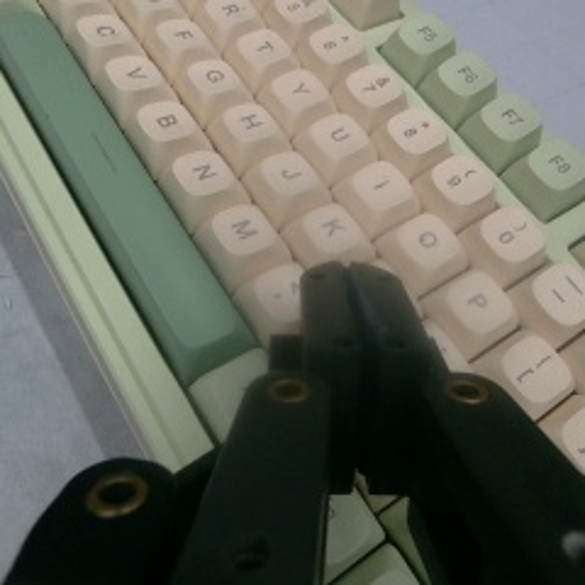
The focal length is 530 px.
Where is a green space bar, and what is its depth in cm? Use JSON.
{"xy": [201, 332], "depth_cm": 10.9}
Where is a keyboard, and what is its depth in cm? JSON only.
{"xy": [235, 140], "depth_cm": 13.6}
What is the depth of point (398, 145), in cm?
14.0
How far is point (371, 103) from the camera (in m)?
0.15
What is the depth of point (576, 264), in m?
0.14
